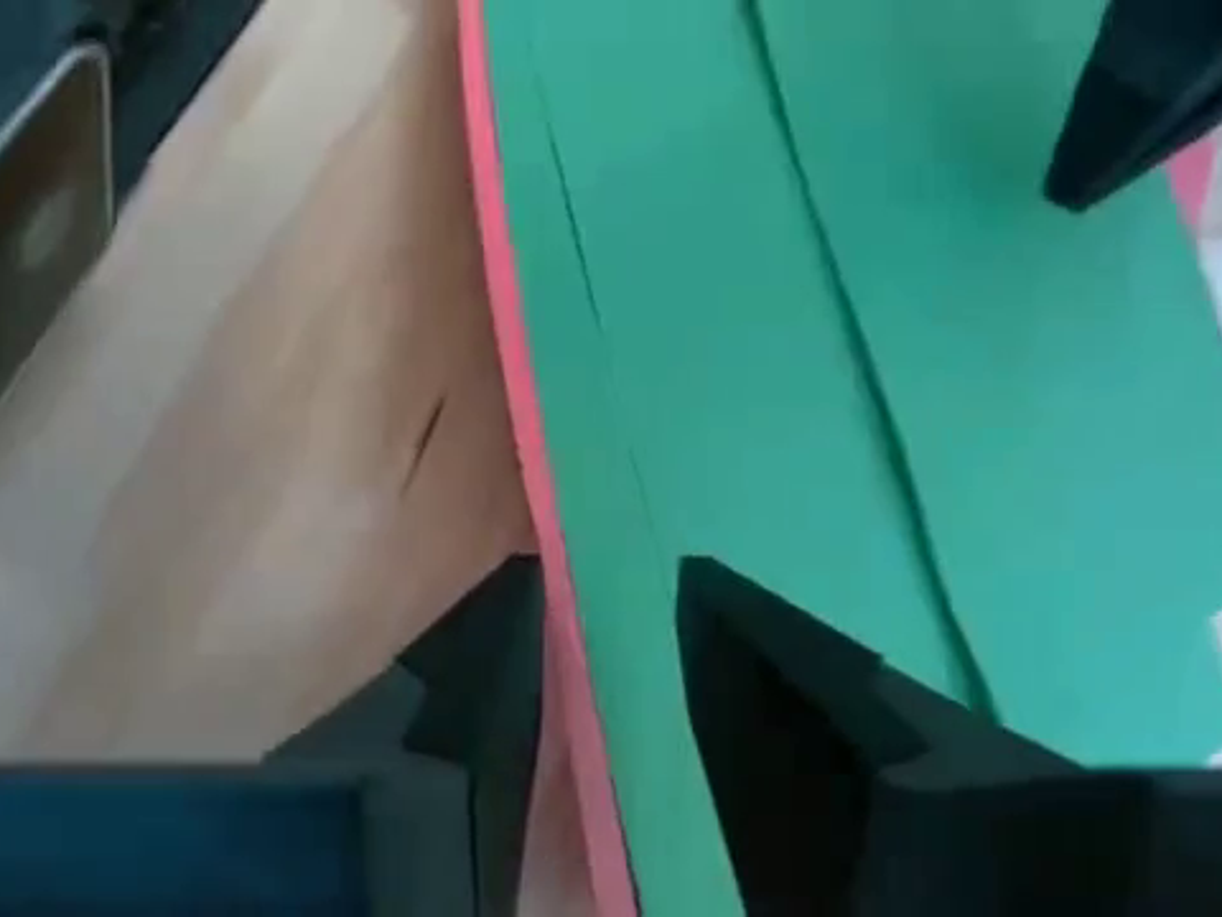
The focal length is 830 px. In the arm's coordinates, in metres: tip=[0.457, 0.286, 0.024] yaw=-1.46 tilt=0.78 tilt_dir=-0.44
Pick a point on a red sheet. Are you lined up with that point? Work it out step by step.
Red sheet: pixel (540, 510)
Spot straight below the gripper: (509, 623)
Gap right in the picture ≈ 0.005 m
Gap up in the picture ≈ 0.020 m
Picture right, in the arm's axes = (cos(yaw), sin(yaw)) = (cos(-1.46), sin(-1.46)) = (0.111, -0.994)
Picture up, in the arm's axes = (-sin(yaw), cos(yaw)) = (0.994, 0.111)
Move = gap right · picture right + gap up · picture up = 0.005 · (0.111, -0.994) + 0.020 · (0.994, 0.111) = (0.020, -0.003) m
Goal = tip + move = (0.457, 0.286) + (0.020, -0.003) = (0.477, 0.283) m
Length of the move = √(0.020² + (-0.003)²) = 0.02022 m
Lined up (within 0.02 m)? 0.02022 ≥ 0.02, so no
